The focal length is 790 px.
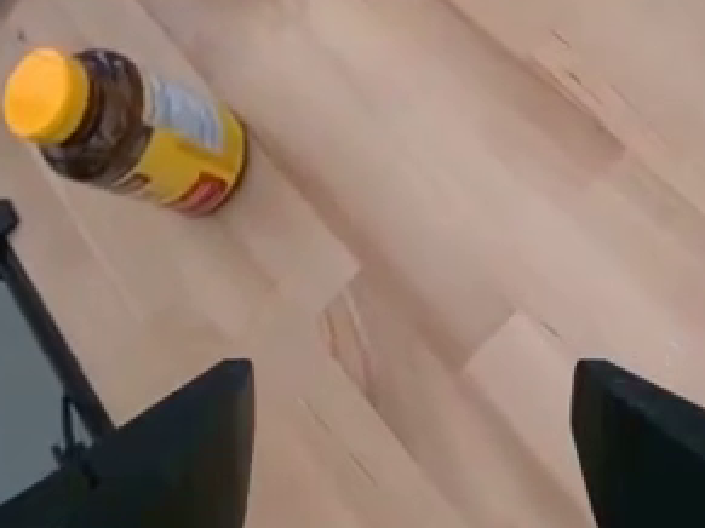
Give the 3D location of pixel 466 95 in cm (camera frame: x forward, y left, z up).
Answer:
(42.5, -6.1, 9.1)

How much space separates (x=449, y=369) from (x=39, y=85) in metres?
0.250

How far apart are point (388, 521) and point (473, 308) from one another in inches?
4.70

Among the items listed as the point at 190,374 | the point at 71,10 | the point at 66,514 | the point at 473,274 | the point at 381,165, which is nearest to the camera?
the point at 66,514

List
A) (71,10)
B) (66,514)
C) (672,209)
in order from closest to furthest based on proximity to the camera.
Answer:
(66,514)
(672,209)
(71,10)

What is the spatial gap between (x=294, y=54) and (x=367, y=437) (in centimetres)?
23.4

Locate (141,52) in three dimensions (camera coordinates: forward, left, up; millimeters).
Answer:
(549, 148, 149)

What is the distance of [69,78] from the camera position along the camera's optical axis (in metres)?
0.381

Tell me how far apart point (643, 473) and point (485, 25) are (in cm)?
37.4

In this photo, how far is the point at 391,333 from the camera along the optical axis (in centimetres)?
42.6

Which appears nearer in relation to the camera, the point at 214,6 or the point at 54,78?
the point at 54,78

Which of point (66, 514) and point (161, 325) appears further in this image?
point (161, 325)

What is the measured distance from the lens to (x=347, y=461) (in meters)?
0.427

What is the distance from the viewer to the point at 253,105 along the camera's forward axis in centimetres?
49.4

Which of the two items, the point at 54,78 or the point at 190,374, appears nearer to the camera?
the point at 54,78

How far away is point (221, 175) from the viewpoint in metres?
0.469

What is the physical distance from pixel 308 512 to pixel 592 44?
0.289m

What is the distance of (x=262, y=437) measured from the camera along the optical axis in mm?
456

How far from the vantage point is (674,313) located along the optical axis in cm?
35.9

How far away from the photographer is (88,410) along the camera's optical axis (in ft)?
1.716

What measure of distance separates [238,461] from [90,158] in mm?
344

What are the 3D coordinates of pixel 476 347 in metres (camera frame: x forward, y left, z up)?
(0.402, -0.063, -0.042)

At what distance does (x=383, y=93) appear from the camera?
0.450 metres
